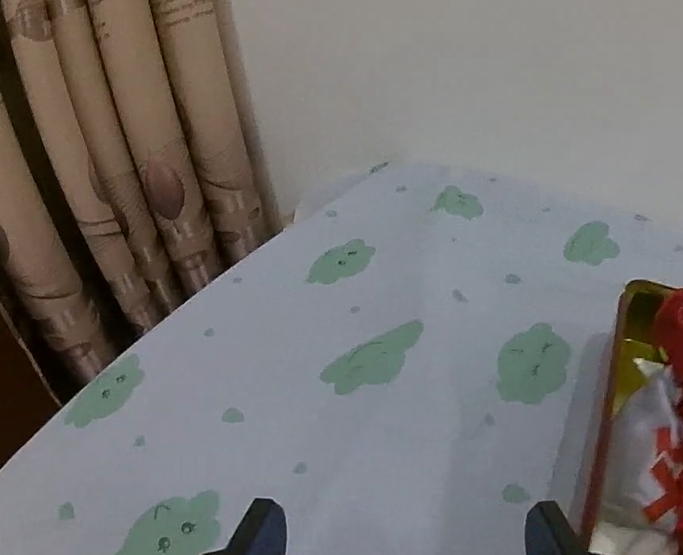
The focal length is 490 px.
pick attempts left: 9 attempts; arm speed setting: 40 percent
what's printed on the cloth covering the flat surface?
green cloud-like shapes, some with little faces
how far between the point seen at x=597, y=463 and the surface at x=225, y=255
66.9 cm
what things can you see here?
i can see a patterned cloth, beige and brown curtains, a pale wall, two dark gripper tips, and part of a gold and red container with white and red items in it.
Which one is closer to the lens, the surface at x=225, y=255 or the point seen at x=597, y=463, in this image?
the point seen at x=597, y=463
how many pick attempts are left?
there are 9 attempts left.
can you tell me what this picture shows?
it shows a surface covered with a pale, green-patterned cloth beside some curtains and a plain wall, with a gold and red container at the right edge and dark gripper tips at the bottom.
